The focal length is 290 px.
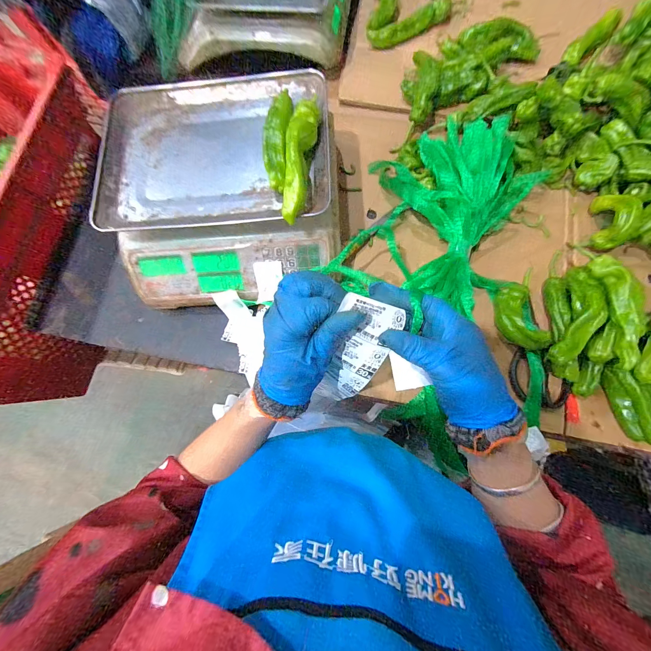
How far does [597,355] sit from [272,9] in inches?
29.82

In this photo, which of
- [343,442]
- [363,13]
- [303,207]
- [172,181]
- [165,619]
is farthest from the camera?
[363,13]

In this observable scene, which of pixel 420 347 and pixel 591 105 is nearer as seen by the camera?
pixel 420 347

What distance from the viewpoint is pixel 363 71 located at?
22.14 inches

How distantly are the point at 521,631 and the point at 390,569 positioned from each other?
0.075m

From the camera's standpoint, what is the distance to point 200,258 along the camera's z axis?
0.429m

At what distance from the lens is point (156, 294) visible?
0.459 m

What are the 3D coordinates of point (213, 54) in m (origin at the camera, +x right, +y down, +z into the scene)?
(-0.213, -0.515, 0.546)

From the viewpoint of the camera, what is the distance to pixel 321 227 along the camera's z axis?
15.99 inches

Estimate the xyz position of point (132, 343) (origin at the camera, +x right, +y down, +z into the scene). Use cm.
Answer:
(-32.6, 3.0, 48.4)

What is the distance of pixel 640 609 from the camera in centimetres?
110.2

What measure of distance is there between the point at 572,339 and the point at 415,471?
0.964 ft

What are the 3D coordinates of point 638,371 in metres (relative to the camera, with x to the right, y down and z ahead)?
(0.412, 0.060, 0.378)

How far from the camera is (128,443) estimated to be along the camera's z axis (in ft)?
4.441

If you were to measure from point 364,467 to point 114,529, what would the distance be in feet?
0.672

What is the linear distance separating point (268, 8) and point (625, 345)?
762 mm

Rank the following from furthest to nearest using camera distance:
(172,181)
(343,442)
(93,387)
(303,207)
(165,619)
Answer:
(93,387)
(172,181)
(303,207)
(343,442)
(165,619)

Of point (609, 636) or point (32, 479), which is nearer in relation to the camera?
point (609, 636)

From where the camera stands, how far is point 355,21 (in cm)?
59.4

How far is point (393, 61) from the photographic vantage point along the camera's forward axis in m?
0.566

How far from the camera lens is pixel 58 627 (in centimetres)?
14.3

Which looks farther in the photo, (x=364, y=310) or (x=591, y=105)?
(x=591, y=105)

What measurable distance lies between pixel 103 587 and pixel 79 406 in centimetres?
155.4
